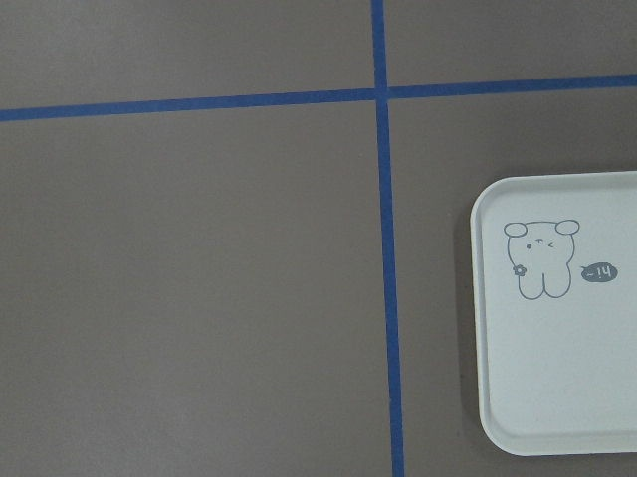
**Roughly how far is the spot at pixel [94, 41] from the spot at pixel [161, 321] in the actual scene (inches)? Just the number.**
9.5

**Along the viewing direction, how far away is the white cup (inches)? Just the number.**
not in frame

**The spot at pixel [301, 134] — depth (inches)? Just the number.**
14.8

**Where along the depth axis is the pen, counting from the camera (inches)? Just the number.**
no pen in view

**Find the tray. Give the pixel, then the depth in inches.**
[556, 389], 14.5 inches

